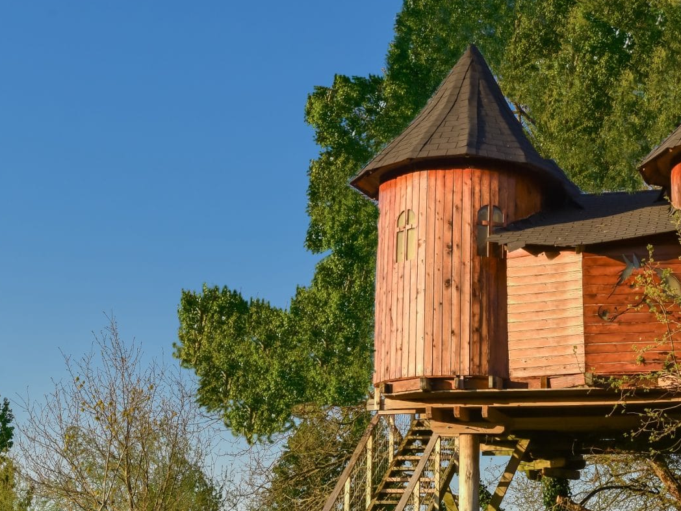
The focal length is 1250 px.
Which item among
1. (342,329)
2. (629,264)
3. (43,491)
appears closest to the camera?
(629,264)

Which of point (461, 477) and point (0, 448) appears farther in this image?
point (0, 448)

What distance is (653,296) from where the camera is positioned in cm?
1802

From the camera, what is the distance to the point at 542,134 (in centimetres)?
3511

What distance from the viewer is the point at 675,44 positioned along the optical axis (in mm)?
33283

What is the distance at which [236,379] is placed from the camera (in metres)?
36.3

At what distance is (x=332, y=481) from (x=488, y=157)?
1335 cm

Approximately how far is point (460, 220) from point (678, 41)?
16.5m

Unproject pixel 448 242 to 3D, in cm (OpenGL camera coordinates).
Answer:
(170, 20, -1953)

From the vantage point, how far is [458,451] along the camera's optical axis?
21.3 metres

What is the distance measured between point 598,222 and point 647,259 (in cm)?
93

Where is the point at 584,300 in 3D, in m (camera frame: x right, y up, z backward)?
(3.68, -0.67, -18.73)

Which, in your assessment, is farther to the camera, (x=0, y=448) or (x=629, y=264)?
(x=0, y=448)

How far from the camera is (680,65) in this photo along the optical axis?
108ft

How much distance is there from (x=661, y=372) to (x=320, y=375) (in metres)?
18.0

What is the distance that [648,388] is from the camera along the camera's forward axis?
18022 mm

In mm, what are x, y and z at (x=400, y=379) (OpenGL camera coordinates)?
(937, -1920, -19466)

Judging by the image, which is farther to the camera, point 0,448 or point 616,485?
point 0,448

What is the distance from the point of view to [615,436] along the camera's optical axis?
76.3 ft

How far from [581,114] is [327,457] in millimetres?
11449

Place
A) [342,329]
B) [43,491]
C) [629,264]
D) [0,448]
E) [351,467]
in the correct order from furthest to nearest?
[0,448] → [342,329] → [43,491] → [351,467] → [629,264]

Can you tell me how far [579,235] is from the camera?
1862 cm

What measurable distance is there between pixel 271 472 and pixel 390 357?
12.9 meters
